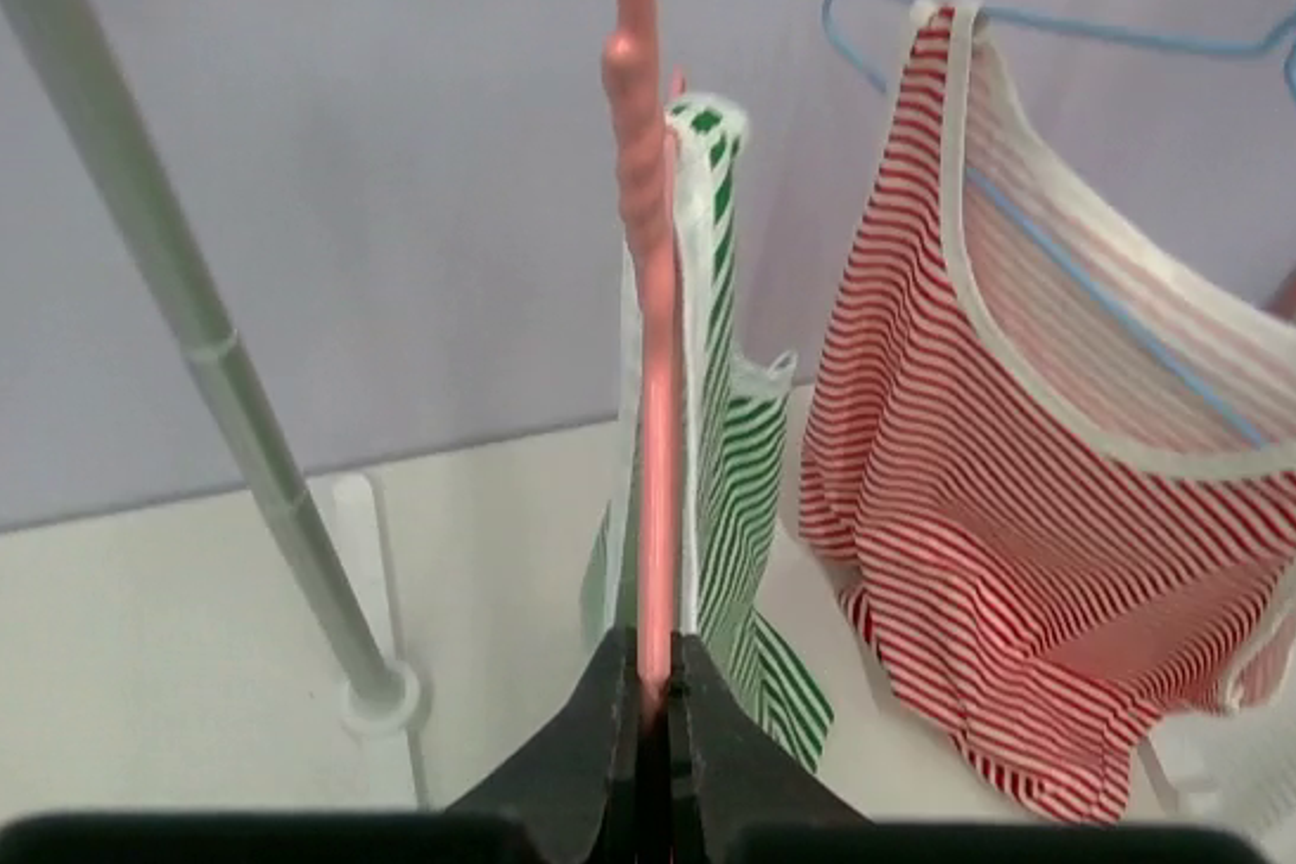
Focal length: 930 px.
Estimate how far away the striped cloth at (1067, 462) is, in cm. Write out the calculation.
True size ≈ 29.4 cm
Opposite edges: (844, 282), (1290, 643)
Apparent size = √((1290 - 844)² + (643 - 282)²) = 574 px
Depth = focal length · true size / apparent size = 930 · 29.4 / 574 = 47.6 cm
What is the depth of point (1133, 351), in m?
0.42
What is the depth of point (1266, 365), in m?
0.38
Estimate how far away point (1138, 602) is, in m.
0.49
